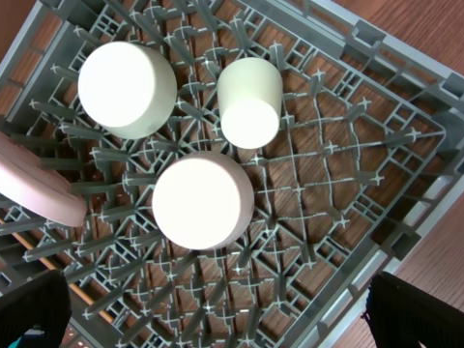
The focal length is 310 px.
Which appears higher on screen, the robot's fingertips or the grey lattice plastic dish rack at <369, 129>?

The grey lattice plastic dish rack at <369, 129>.

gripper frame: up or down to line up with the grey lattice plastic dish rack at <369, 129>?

Down.

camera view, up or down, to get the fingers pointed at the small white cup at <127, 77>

Up.

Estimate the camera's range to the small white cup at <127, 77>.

Roughly 355 millimetres.

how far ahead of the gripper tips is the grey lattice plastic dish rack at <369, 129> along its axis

Roughly 297 millimetres.

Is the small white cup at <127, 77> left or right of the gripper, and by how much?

Left by 105 millimetres.

